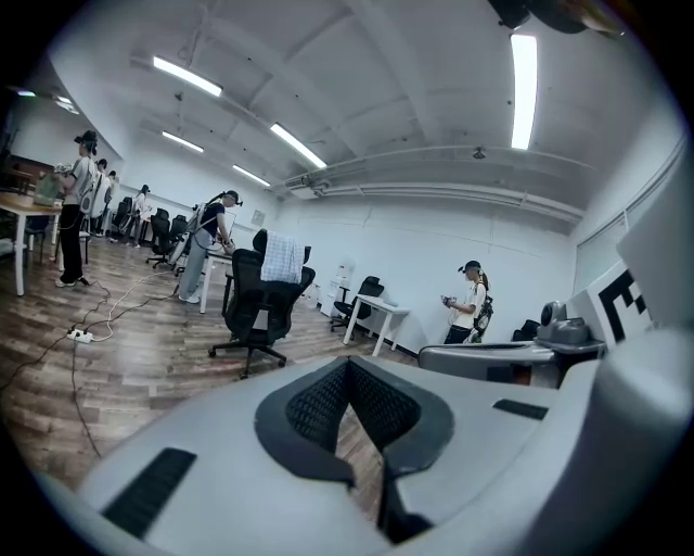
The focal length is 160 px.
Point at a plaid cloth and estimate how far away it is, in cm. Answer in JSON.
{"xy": [283, 263], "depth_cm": 76.2}
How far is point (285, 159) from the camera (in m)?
3.629
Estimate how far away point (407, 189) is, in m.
2.498
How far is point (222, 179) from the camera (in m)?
3.803
